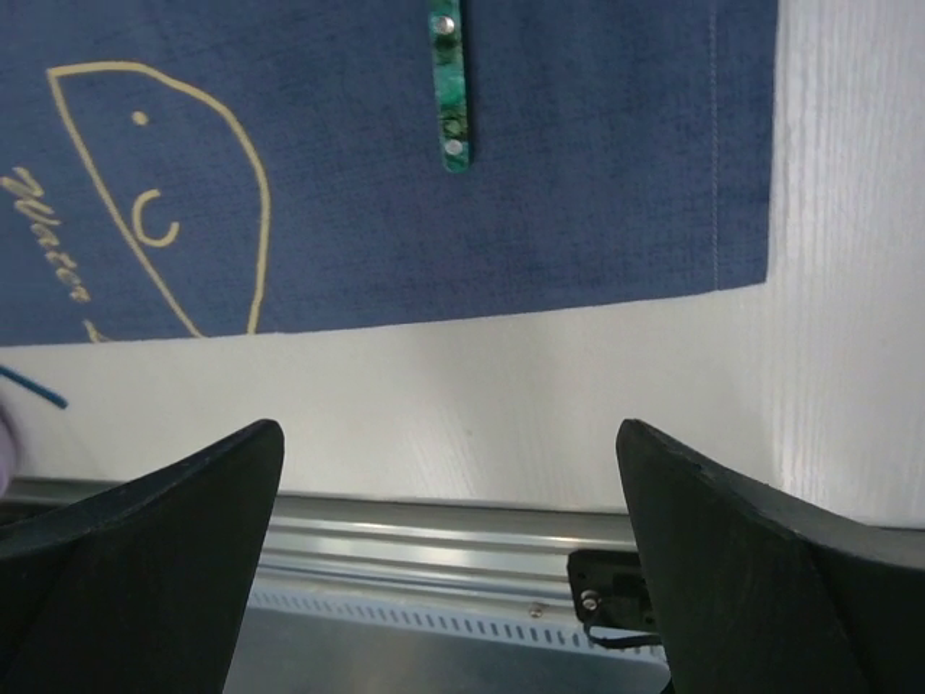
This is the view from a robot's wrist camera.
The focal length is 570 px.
- measured fingertip distance to the blue cloth at (x=268, y=126): 18.9 cm.
